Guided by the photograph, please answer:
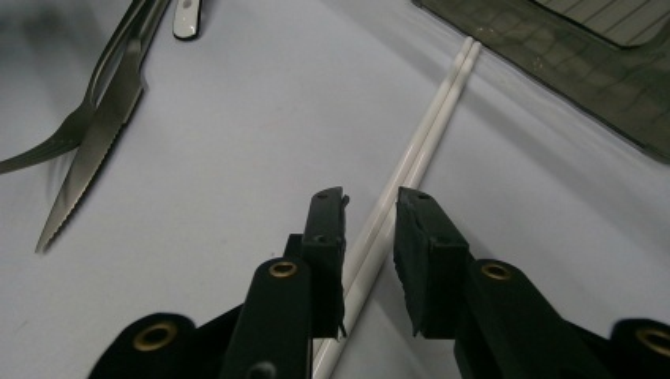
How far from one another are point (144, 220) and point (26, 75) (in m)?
0.156

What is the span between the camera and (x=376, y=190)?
0.140 metres

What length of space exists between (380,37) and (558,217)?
0.119 m

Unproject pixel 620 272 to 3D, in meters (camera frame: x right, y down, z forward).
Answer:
(0.094, 0.027, 0.111)

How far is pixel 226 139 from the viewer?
167mm

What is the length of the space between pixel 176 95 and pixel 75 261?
95 mm

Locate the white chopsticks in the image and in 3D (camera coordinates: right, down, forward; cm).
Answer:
(427, 146), at (3.9, -1.9, 14.4)

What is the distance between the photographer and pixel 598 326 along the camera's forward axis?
106mm

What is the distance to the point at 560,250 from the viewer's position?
0.118m

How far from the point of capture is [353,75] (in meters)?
0.169

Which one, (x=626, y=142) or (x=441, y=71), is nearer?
(x=626, y=142)

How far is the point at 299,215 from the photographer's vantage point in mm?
142

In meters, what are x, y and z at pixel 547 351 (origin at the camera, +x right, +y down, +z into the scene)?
(0.031, 0.023, 0.049)

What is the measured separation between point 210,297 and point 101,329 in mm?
47

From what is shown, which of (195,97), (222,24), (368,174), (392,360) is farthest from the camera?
(222,24)

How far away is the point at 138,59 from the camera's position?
19.9 cm

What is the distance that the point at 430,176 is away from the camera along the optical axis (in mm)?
139

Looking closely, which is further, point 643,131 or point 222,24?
point 222,24
